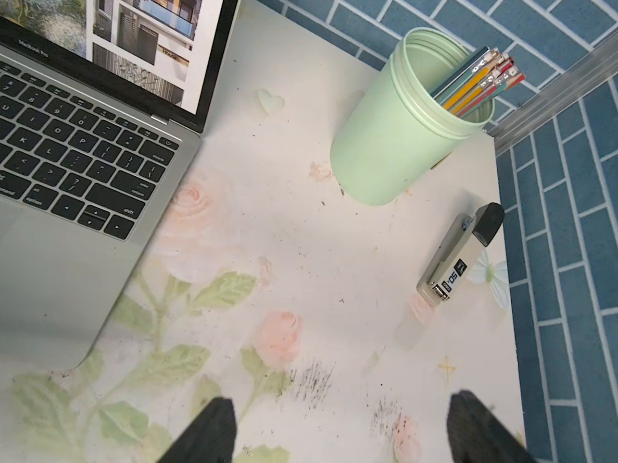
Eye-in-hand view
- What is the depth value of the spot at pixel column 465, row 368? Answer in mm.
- 376 millimetres
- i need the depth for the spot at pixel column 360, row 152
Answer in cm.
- 35.2 centimetres
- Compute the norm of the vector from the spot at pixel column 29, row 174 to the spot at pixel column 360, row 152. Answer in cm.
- 29.4 centimetres
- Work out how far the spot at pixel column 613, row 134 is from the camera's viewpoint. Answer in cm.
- 41.7 centimetres
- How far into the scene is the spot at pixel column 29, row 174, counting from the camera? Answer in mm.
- 278 millimetres
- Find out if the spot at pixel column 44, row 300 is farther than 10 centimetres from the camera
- yes
